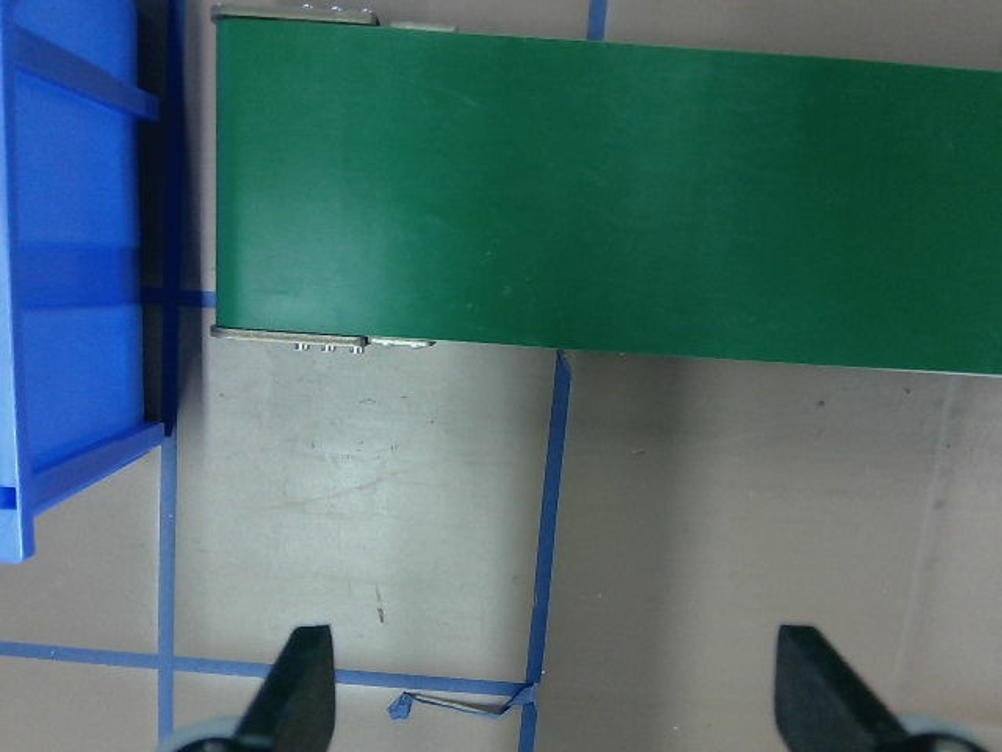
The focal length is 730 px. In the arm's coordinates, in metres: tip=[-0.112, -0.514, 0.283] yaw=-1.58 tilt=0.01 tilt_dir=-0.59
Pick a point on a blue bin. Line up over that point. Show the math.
Blue bin: at (74, 108)
Spot straight below the gripper: (525, 423)
Gap right in the image ≈ -0.218 m
Gap up in the image ≈ 0.174 m
Image right, in the arm's axes = (cos(yaw), sin(yaw)) = (cos(-1.58), sin(-1.58)) = (-0.009, -1.000)
Image up, in the arm's axes = (-sin(yaw), cos(yaw)) = (1.000, -0.009)
Move = gap right × image right + gap up × image up = -0.218 × (-0.009, -1.000) + 0.174 × (1.000, -0.009) = (0.176, 0.216) m
Target = tip + move = (-0.112, -0.514) + (0.176, 0.216) = (0.064, -0.298) m
Length of the move = √(0.176² + 0.216²) = 0.279 m
Lined up before the move (within 0.02 m)? 0.279 ≥ 0.02, so no
